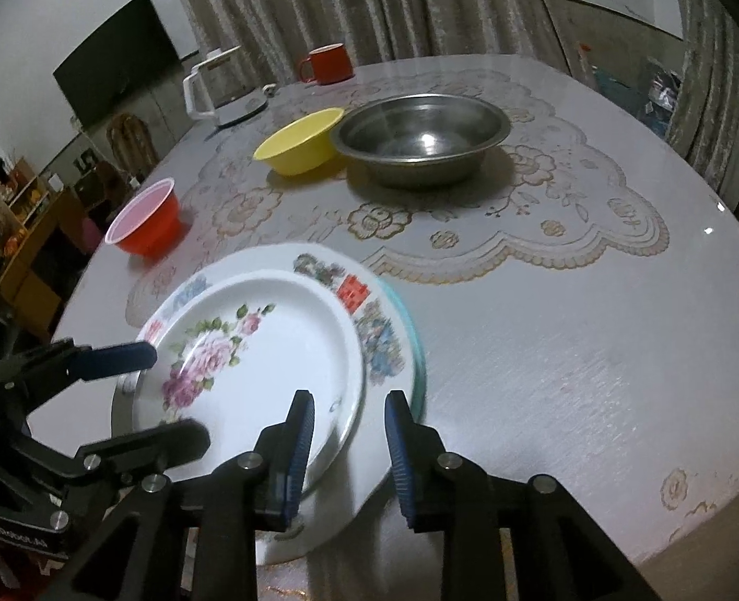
From this vantage point, how far off is pixel (x=405, y=531)? 127 mm.
Find the difference in distance from the camera, pixel (x=576, y=221) versus pixel (x=296, y=310). 31 mm.
For this image, determine the depth of pixel (x=447, y=239). 239 mm.
Camera-to-pixel (x=525, y=371) range? 166 mm.
What's the range from the camera to pixel (x=300, y=269)? 197 mm.
Tell me how far into the scene pixel (x=82, y=319) sits, measured from the camera. 302 mm.
I want to know how far pixel (x=296, y=310) is from pixel (x=82, y=319). 355 mm.
